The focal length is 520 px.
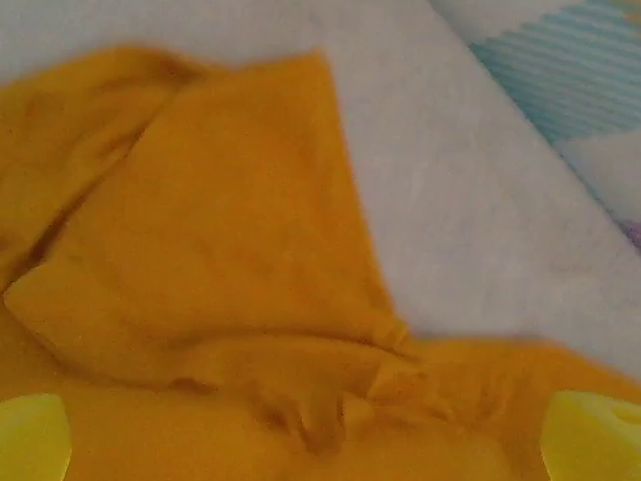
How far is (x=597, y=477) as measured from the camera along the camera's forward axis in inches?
3.16

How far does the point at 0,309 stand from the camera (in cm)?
19.1

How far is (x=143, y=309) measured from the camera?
217 millimetres

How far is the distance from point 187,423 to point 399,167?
163 mm

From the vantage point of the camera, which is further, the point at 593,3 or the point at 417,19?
the point at 417,19

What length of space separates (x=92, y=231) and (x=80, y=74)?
6.3 centimetres

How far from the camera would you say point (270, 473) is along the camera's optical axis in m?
0.246

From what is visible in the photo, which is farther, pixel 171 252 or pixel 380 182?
pixel 380 182

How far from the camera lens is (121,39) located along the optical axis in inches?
8.38

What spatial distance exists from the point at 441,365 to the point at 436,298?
1.42 inches

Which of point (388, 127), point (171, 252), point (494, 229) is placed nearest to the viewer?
point (171, 252)

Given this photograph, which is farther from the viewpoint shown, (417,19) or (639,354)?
(639,354)

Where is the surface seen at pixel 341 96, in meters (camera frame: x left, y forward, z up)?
(-0.010, 0.258, 0.072)

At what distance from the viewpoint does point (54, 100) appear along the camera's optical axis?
19.7 centimetres

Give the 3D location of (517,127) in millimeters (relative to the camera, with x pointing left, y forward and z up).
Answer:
(-117, 311, 67)

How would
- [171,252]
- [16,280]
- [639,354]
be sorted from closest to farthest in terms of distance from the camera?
[16,280] < [171,252] < [639,354]

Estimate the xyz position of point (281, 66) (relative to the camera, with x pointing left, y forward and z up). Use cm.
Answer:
(1.8, 24.0, 8.1)

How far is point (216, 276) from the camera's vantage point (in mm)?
233

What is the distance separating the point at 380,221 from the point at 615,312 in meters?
0.199

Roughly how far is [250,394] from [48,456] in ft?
0.520

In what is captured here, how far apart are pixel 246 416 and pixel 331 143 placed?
13.5 centimetres

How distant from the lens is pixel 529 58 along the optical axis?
28.1 centimetres

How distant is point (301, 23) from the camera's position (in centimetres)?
24.8
